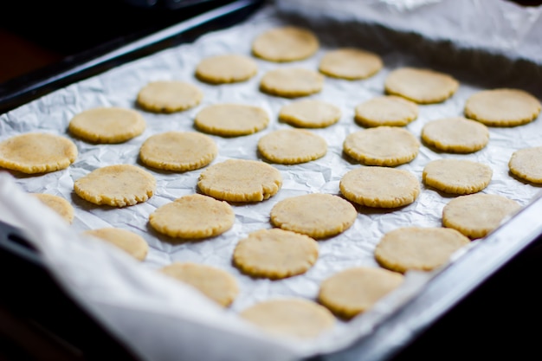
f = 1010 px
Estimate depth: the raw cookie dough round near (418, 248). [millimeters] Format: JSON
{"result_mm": 603}
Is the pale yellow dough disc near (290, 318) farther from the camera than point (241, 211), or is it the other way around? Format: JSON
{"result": "point (241, 211)"}
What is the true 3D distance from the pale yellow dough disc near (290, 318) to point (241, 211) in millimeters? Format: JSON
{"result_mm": 131}
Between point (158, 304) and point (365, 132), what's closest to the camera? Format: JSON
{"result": "point (158, 304)"}
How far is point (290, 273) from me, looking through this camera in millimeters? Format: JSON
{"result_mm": 585}
